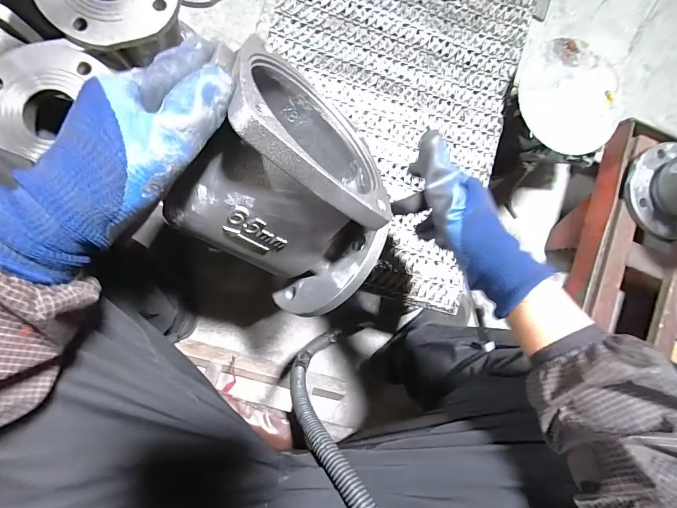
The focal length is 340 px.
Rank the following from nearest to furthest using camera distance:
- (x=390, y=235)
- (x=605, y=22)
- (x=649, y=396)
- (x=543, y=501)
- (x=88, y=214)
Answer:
(x=88, y=214) < (x=649, y=396) < (x=543, y=501) < (x=390, y=235) < (x=605, y=22)

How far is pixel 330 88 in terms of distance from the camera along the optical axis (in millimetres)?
489

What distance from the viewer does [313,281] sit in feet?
1.173

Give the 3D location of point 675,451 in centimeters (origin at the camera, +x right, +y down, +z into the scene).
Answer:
(18.9, 11.1, 19.1)

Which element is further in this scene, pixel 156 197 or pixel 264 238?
pixel 264 238

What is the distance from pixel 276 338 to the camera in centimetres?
66.0

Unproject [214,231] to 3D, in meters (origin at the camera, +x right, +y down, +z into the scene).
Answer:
(-0.103, -0.019, 0.284)

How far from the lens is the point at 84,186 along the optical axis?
0.172 metres

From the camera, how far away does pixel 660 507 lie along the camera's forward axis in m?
0.199

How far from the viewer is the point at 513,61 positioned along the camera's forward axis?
530 mm

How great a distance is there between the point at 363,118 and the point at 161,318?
1.318 feet

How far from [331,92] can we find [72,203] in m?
0.397

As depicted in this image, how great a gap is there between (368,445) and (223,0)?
0.796 metres

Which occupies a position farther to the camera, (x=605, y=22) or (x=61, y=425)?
(x=605, y=22)

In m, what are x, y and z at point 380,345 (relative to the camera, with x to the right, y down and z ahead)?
(0.084, 0.183, 0.687)

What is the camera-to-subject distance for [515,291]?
10.02 inches

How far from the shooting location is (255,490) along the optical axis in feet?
0.927

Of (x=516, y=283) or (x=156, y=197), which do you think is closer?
(x=156, y=197)

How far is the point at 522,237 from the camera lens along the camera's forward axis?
2.561 feet

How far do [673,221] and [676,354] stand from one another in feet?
0.854

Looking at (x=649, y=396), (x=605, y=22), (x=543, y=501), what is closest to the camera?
(x=649, y=396)

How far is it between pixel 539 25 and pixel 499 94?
1.364 ft

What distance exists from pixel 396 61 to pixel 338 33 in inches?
3.65
